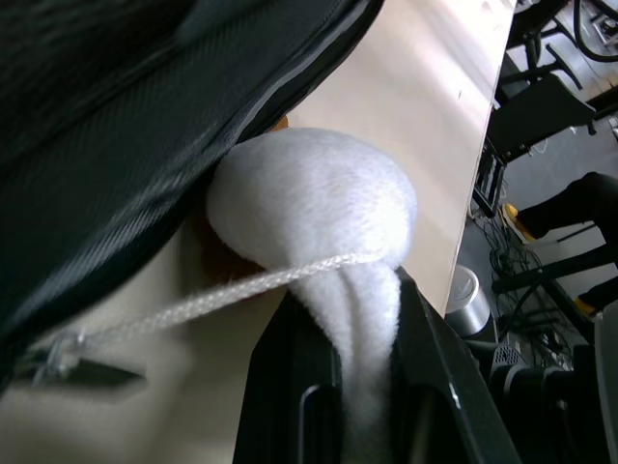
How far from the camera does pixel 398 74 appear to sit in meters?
0.217

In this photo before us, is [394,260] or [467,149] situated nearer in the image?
[394,260]

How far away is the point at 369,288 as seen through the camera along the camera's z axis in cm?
6.4

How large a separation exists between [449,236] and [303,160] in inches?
4.65

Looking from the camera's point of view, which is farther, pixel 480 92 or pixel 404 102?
pixel 480 92

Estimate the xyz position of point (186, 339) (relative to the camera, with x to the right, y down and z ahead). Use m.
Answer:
(-0.029, 0.025, 0.088)

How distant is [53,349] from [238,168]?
0.049 meters

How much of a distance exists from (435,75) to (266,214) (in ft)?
0.737

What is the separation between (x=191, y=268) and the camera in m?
0.093

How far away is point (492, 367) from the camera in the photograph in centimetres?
28.1

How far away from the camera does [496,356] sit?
0.292m

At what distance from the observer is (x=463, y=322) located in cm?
38.5

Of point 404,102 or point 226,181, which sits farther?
point 404,102

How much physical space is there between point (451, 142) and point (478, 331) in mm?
249

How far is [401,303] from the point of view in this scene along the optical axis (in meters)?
0.066

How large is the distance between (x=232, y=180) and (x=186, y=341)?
3.9 centimetres

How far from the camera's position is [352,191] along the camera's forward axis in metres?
0.070

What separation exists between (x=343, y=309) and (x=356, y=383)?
0.012 meters

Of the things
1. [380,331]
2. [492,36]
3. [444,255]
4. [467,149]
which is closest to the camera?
[380,331]

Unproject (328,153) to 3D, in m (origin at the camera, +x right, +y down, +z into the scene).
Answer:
(0.004, -0.016, 0.077)

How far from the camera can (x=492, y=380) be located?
0.271 m

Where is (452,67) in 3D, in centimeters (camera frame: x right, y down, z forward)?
(10.4, -11.9, 27.5)

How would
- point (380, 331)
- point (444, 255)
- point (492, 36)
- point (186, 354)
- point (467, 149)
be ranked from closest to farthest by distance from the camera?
point (380, 331) < point (186, 354) < point (444, 255) < point (467, 149) < point (492, 36)
